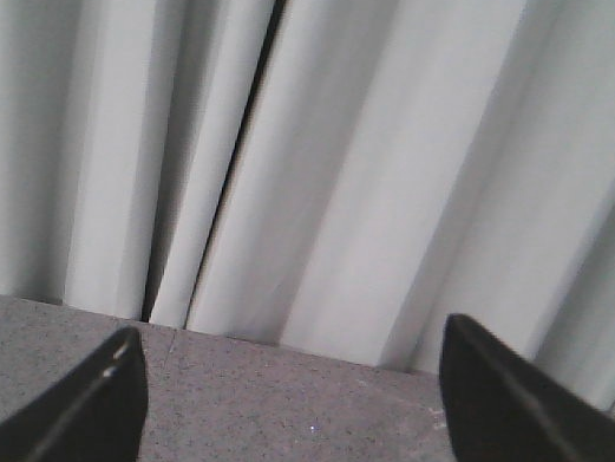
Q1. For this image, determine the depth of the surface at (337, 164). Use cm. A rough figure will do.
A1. 63 cm.

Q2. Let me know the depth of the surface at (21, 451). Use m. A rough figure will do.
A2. 0.07 m.

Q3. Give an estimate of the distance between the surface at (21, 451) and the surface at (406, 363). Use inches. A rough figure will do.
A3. 28 in.

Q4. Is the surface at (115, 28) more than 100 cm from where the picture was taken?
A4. No.

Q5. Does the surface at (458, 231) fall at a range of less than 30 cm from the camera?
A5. No.

